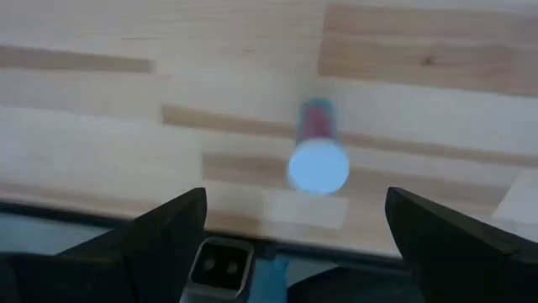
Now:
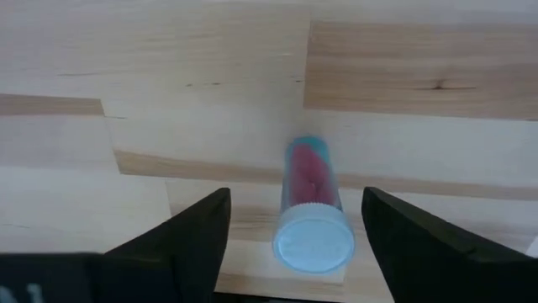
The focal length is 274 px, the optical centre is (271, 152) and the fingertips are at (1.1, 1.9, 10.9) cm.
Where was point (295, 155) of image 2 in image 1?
[307, 113]
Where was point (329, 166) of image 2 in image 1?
[334, 123]
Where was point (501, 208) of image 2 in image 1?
[474, 169]
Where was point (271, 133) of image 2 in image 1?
[289, 95]
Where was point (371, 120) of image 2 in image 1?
[372, 88]
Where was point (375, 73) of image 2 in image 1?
[376, 48]
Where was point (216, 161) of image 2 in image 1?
[242, 116]
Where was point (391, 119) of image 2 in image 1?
[388, 87]
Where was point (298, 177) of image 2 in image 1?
[308, 130]
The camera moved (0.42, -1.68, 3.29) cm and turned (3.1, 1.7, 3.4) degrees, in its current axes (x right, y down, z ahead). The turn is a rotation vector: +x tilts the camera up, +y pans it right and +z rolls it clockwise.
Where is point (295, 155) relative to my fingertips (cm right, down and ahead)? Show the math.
Match in image 1: (307, 113)
Lens distortion: small
Corrected for the turn = (307, 113) rotated by (-3.1, -1.7, -3.4) degrees = (297, 126)
Shift in y = 126 - 155 = -29 px
Pixels from centre = 126 - 152 = -26 px
Depth = (focal length · move down - pixels from centre · move ahead) / shift = (274 · (-1.68) - (-26) · 3.29) / (-29) = (-460.32 - (-85.54)) / (-29) = -374.78 / (-29) = 12.9 cm
Right of the camera = (x - centre x) · depth / focal length = (295 - 271) · 12.9 / 274 = 1.1 cm
Down from the camera = (y - centre y) · depth / focal length = (155 - 152) · 12.9 / 274 = 0.1 cm
Offset = (right, down, depth) - fingertips = (1.1, 0.1, 12.9) - (1.1, 1.9, 10.9) = (0.0, -1.8, 2.0) cm
Between the fingers? no
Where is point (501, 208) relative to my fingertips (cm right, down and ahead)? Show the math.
Match in image 1: (474, 169)
Lens distortion: small
Corrected for the turn = (474, 169) rotated by (-3.1, -1.7, -3.4) degrees = (463, 172)
Shift in x = 463 - 501 = -38 px
Pixels from centre = 463 - 271 = 192 px
Depth = (focal length · move right - pixels from centre · move ahead) / shift = (274 · 0.42 - 192 · 3.29) / (-38) = (115.08 - 631.68) / (-38) = -516.6 / (-38) = 13.6 cm
Right of the camera ≈ 11.6 cm
Down from the camera ≈ 2.8 cm
Offset = (right, down, depth) - fingertips = (11.6, 2.8, 13.6) - (1.1, 1.9, 10.9) = (10.5, 0.9, 2.7) cm
Between the fingers? no
